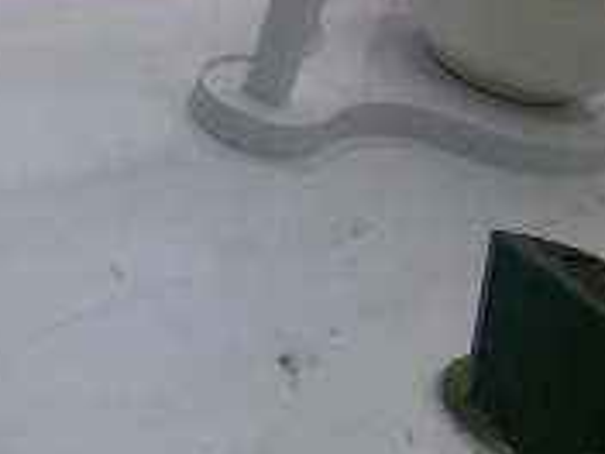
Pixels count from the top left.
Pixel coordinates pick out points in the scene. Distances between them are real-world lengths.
Measured point to point, the spot at pixel <338, 424> and the spot at pixel <228, 101> are 5.6 in apart.
The image puts the spot at pixel <221, 70> at a depth of 12.5 in.
The spot at pixel <541, 77> appears at a camera distance of 14.1 in.
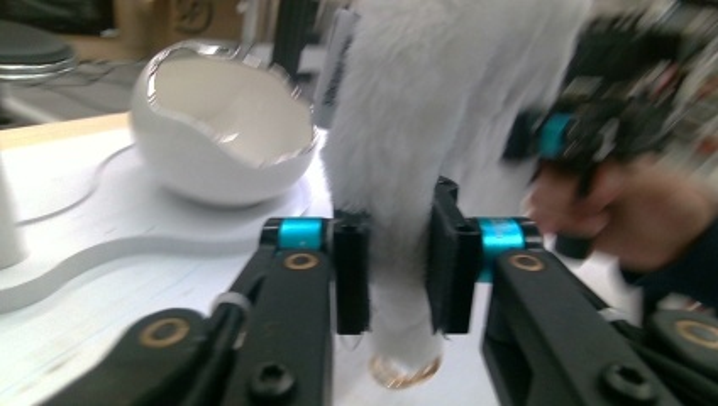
Measured point to point, the spot at pixel <624, 344> and the spot at pixel <309, 381> are 1.8 in apart.
The image puts the spot at pixel <290, 170> at a depth of 10.5 in.
The spot at pixel <624, 344> appears at a camera distance of 2.0 in.
